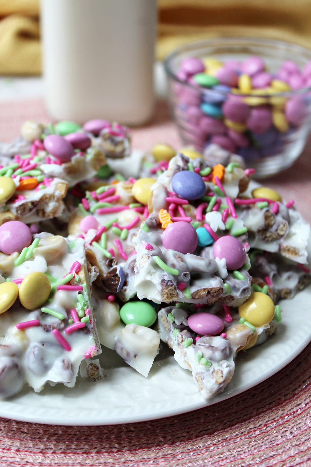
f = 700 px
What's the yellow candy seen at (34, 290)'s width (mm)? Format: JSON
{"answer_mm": 13}
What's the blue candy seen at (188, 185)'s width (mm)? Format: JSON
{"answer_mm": 13}
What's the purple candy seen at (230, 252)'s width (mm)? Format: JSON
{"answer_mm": 13}
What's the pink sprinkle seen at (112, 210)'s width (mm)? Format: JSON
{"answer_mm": 2}
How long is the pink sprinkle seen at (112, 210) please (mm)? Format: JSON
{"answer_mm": 13}
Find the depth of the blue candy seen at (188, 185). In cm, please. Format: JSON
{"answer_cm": 26.5}
